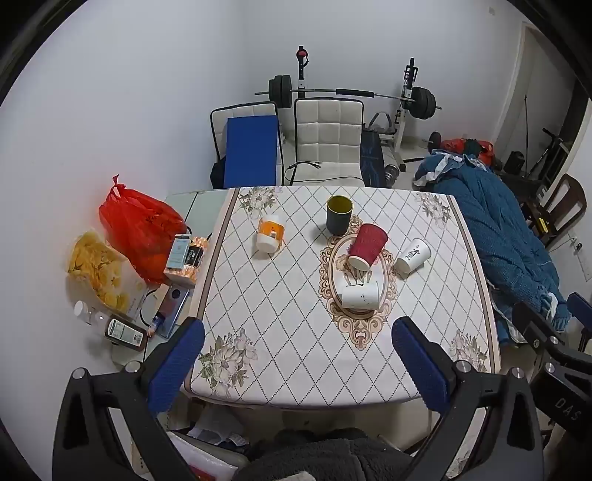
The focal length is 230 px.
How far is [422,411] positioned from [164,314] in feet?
4.416

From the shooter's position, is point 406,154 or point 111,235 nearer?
point 111,235

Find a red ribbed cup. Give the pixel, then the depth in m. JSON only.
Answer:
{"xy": [367, 246], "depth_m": 0.576}

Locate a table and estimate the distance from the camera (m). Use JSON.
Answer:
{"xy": [281, 355], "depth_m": 0.498}

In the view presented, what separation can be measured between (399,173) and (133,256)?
81.61 inches

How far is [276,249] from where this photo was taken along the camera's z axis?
0.630 metres

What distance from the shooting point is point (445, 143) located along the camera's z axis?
75.16 inches

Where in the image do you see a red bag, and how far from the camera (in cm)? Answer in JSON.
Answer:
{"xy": [142, 229], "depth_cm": 54.3}

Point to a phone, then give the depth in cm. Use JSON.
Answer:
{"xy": [172, 309], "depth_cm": 56.1}

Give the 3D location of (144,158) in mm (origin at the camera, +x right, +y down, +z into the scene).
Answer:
(-575, -349, 659)

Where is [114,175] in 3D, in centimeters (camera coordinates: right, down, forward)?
(-58.7, -24.4, 52.1)

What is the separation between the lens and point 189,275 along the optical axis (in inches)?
22.54

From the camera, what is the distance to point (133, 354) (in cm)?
48.7

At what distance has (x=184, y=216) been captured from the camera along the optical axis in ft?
2.511

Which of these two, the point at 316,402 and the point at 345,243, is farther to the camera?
the point at 345,243

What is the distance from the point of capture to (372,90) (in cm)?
177.6

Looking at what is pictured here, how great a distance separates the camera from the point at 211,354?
0.500m

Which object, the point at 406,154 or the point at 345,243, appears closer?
the point at 345,243

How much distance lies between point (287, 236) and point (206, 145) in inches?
35.12

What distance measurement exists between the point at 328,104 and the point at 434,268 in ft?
3.429

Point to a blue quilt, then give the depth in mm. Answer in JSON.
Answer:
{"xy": [492, 236], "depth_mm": 1039}

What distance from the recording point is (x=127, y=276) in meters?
0.512

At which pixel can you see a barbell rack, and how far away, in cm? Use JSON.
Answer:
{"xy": [352, 93], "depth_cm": 159.7}
